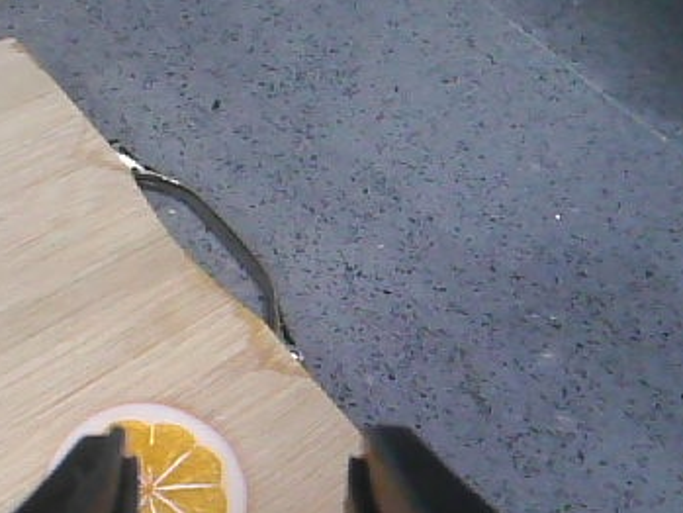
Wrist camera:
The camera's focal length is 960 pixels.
Operator: Say how far pixel (433, 165) is from pixel (151, 343). Answer in meters.
Robot: 0.155 m
Operator: Looking at this photo, is pixel (32, 461) farther from the camera than pixel (18, 159)? True or false?
Robot: False
Operator: Please tell me the depth of pixel (337, 441) as seen from the camera. Answer in meters.
Robot: 0.300 m
Operator: Depth of pixel (433, 165) from the viewer? Answer in meters.
Robot: 0.405 m
Operator: Please tell me the depth of pixel (73, 512) as seen from the camera. Answer in meters.
Robot: 0.094 m
